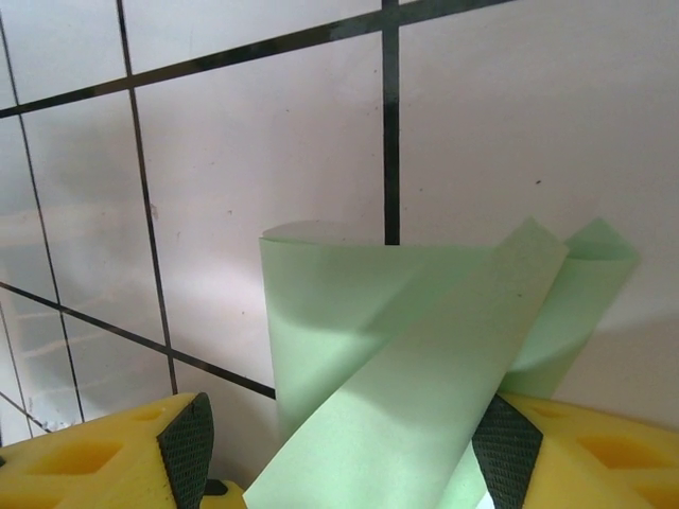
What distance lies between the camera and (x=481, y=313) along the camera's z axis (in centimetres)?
8.5

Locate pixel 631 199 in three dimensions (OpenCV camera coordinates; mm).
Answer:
(48, -10, 69)

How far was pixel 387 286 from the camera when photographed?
98 mm

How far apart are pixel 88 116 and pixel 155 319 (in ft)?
0.28

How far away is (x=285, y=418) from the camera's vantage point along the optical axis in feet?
0.42

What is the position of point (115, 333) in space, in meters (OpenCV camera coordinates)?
(-0.102, 0.034, 0.190)

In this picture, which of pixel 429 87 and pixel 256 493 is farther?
pixel 256 493

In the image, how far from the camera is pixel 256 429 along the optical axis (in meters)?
0.14

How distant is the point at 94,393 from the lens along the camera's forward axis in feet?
0.72

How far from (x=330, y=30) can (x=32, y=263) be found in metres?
0.22

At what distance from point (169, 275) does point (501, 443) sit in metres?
0.12

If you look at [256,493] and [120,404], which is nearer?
[256,493]

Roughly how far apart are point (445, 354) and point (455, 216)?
3.0 centimetres

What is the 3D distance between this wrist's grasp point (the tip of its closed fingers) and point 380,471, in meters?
0.02

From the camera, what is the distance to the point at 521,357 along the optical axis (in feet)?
0.28

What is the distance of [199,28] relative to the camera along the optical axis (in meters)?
0.12

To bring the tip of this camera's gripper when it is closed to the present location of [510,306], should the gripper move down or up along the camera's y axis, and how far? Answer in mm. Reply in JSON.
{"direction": "up", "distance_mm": 25}

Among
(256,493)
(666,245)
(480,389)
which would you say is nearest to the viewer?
(666,245)

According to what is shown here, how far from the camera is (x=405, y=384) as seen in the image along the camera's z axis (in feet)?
0.31

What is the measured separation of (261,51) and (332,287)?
6.3 cm

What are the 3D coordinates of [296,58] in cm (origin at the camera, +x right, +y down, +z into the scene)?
(-1.0, -4.8, 10.0)

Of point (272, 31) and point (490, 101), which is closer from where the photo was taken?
point (490, 101)

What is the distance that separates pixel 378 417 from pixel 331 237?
0.148ft

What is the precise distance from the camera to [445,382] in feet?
0.30

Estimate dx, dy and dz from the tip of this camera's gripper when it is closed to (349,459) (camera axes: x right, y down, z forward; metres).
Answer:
(0.001, 0.016, 0.011)

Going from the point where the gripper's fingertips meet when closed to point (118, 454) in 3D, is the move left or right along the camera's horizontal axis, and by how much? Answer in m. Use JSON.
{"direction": "left", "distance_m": 0.037}

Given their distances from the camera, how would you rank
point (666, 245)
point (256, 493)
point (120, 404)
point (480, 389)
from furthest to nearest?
point (120, 404)
point (256, 493)
point (480, 389)
point (666, 245)
